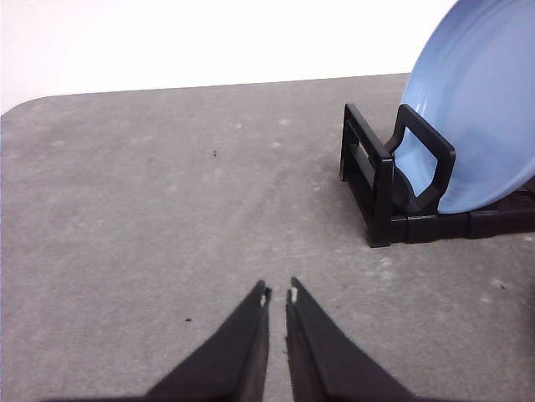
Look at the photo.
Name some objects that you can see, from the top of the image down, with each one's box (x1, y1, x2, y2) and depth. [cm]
light blue plate: [395, 0, 535, 214], 34.3 cm
black dish rack: [340, 104, 535, 247], 29.1 cm

